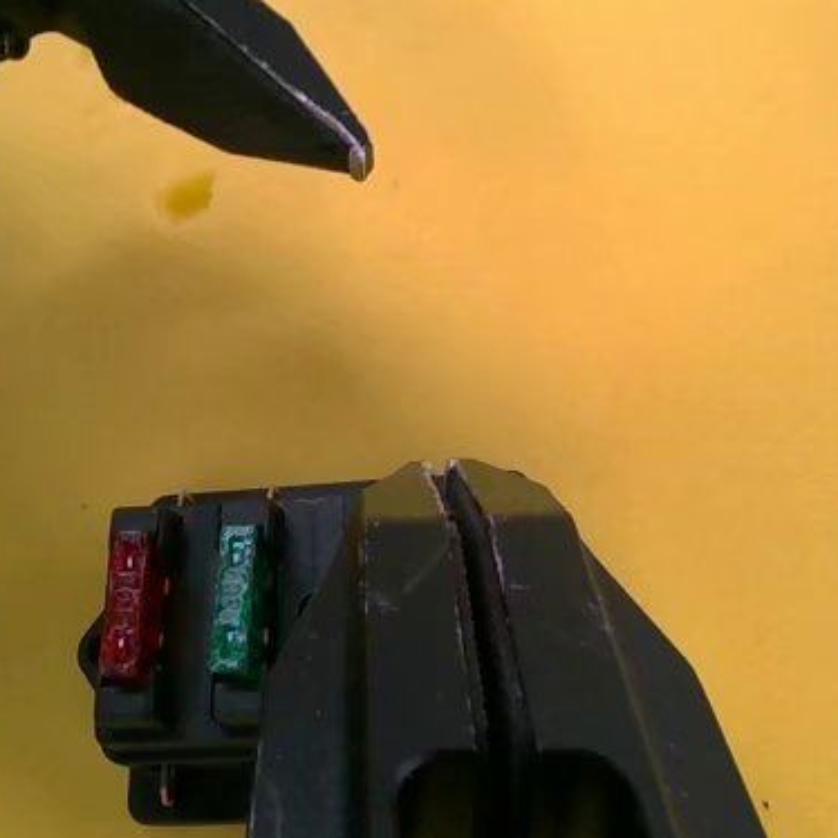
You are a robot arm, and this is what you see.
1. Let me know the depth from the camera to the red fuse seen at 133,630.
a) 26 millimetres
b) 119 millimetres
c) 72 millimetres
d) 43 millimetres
b
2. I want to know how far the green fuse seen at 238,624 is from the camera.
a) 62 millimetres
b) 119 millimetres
b
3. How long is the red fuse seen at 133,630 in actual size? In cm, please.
2.1 centimetres
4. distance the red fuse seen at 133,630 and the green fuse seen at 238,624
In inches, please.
0.6 inches
